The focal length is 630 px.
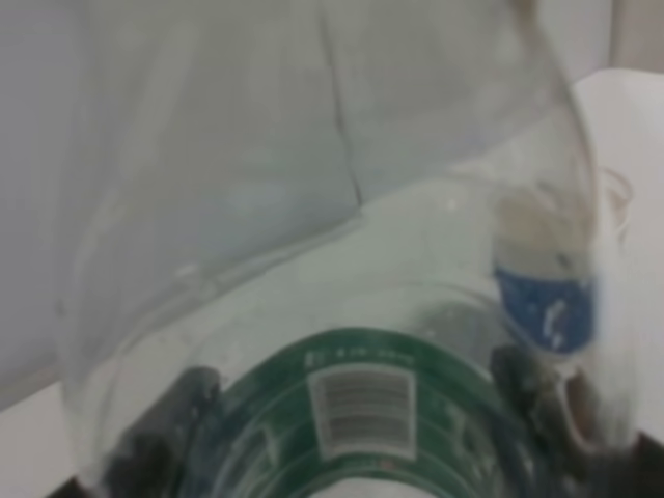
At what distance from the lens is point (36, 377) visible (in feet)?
1.397

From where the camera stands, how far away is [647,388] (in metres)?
0.322

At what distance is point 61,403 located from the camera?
0.396 meters

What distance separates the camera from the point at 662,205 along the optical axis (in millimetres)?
485

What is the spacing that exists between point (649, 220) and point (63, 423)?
0.423 m

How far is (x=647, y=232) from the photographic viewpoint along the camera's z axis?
0.454m

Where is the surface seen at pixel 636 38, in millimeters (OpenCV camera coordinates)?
(369, -249, 771)

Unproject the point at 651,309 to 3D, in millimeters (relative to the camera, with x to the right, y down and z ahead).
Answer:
(190, 39, 379)

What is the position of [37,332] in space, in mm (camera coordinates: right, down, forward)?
(-192, 58, 418)

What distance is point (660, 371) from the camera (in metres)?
0.331

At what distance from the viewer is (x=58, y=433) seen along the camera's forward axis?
374 mm

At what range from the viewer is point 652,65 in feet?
2.532

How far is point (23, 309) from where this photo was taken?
16.01 inches
